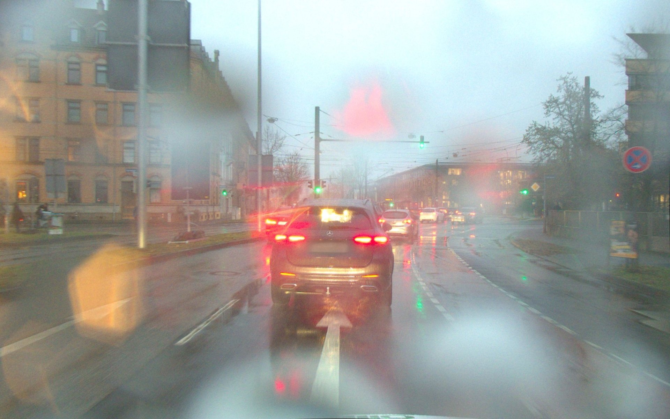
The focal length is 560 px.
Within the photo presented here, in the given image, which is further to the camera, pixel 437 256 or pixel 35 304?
pixel 35 304

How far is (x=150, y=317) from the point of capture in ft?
25.2

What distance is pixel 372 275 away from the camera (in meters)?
7.64

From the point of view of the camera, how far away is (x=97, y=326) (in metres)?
7.11

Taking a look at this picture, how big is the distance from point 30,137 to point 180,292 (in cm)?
4808

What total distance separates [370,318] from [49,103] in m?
51.6

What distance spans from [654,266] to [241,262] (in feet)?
38.5

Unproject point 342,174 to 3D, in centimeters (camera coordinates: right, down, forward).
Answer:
(3, -41, 766)

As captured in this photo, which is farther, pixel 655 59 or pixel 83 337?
pixel 655 59

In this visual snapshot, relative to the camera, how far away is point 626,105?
44.0 feet

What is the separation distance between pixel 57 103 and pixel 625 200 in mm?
49781

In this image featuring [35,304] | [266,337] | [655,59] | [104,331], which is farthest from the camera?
[655,59]

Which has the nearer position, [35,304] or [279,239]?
[279,239]

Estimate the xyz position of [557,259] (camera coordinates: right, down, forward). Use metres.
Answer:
(6.95, 1.64, 18.02)

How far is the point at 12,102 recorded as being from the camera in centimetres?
4994

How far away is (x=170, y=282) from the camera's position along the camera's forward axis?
36.1 ft

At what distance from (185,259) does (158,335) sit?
29.1ft

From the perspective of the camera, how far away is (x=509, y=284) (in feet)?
38.2

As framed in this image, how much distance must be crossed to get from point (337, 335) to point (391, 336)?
2.36ft

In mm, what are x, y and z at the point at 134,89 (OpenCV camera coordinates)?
(-6136, -3301, 16809)

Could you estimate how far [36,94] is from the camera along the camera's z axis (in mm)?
50437

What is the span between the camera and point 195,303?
8828mm

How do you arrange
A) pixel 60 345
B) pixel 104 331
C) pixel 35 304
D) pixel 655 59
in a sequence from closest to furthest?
pixel 60 345 < pixel 104 331 < pixel 35 304 < pixel 655 59
